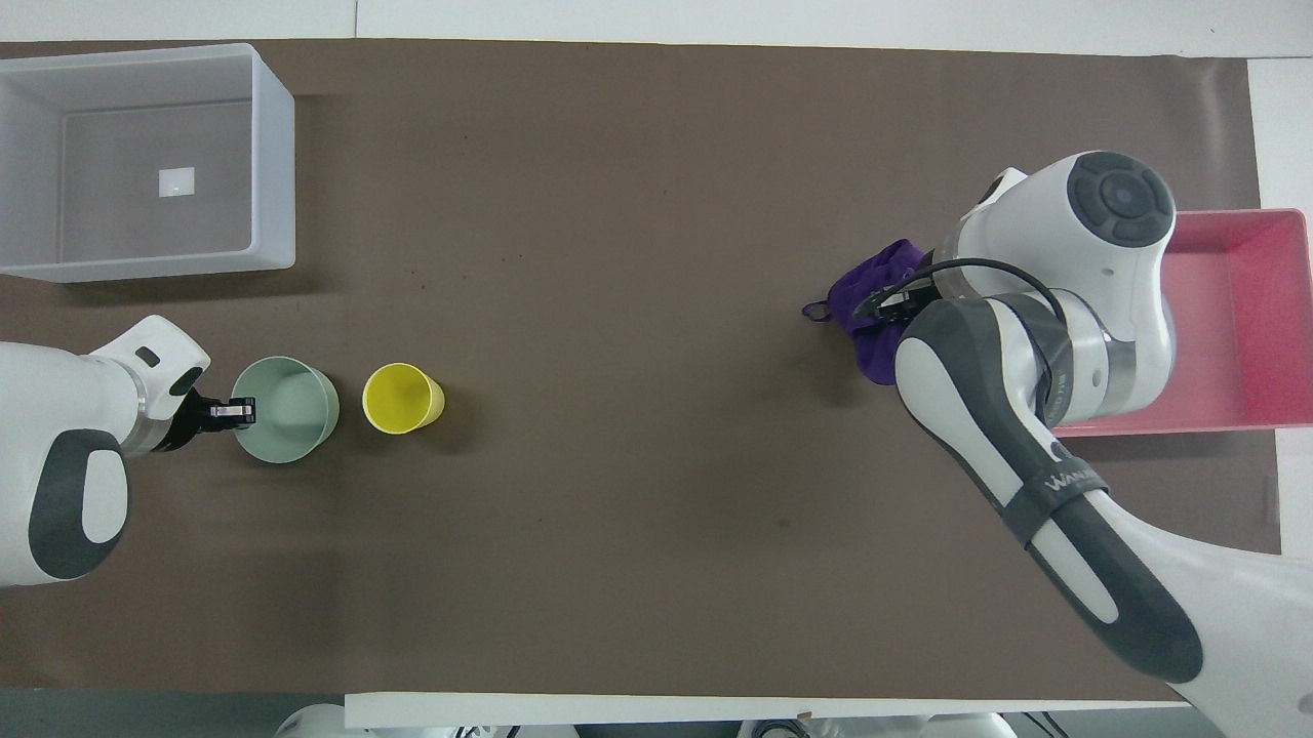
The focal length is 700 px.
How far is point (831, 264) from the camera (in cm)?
86.3
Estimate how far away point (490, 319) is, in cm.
85.4
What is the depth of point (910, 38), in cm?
88.9
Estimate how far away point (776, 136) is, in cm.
87.9
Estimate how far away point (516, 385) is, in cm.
84.8
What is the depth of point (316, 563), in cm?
81.6
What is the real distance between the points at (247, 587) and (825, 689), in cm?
68.6
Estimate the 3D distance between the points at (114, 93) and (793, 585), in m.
1.039
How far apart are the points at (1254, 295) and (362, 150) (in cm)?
109.5
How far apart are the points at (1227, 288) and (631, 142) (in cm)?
75.4
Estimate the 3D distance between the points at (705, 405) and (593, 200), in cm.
29.1
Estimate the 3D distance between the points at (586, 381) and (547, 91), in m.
0.371
